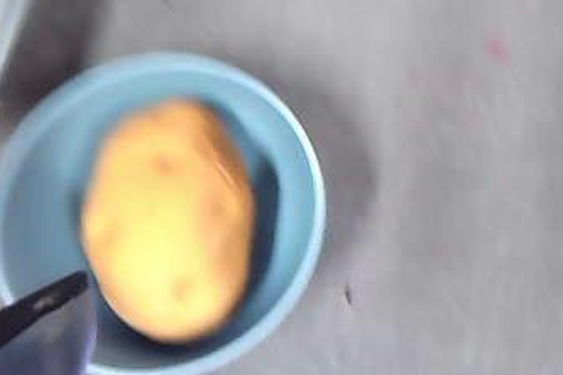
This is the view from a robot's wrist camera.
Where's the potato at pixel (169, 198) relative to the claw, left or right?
Left
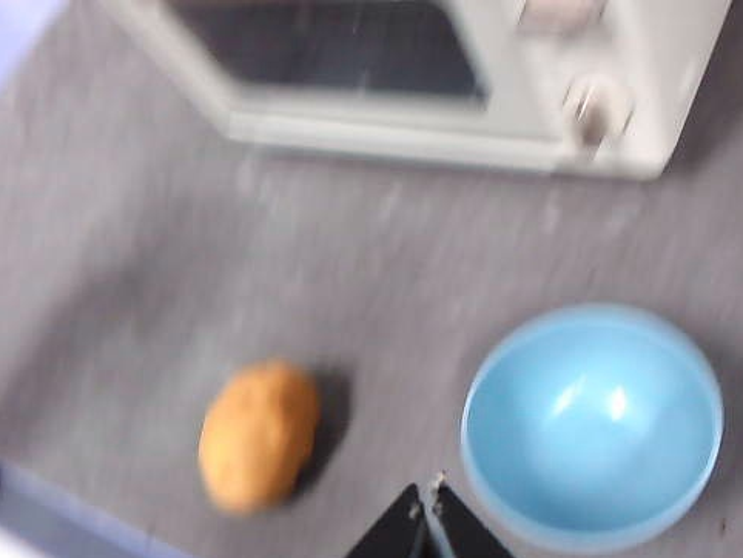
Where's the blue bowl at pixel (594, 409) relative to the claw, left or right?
Right
